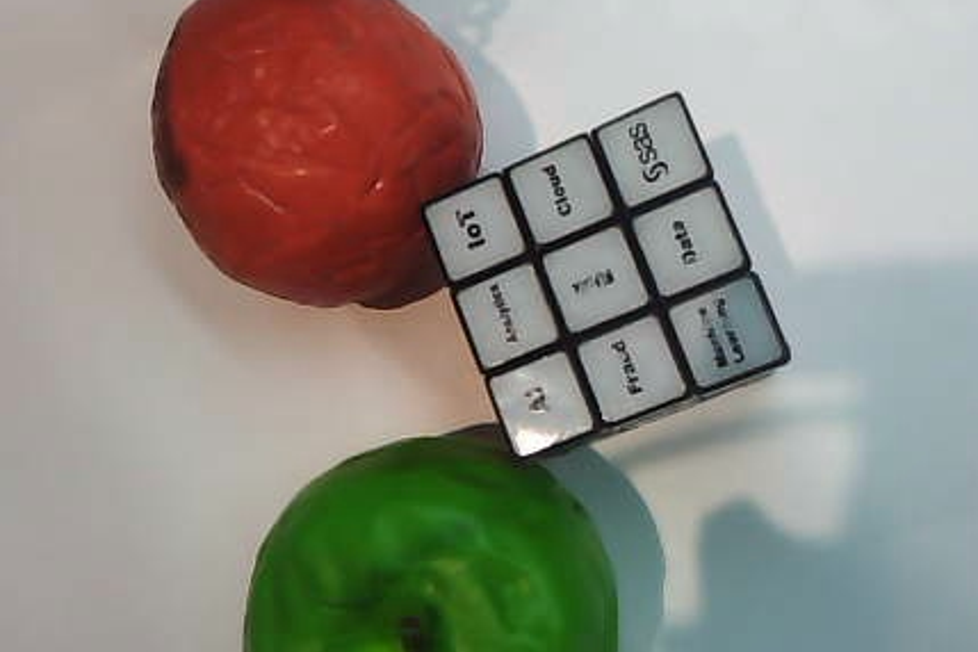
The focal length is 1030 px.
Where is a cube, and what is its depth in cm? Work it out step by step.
Location: (616, 308)
Edges: (469, 339), (735, 226)
Size in the image = √((735 - 469)² + (339 - 226)²) = 289 px
Real size ≈ 5.6 cm
Distance = focal length · real size / size in the image = 1030 · 5.6 / 289 = 20.0 cm
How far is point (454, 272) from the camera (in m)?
0.208
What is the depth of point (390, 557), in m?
0.197
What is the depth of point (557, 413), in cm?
20.3
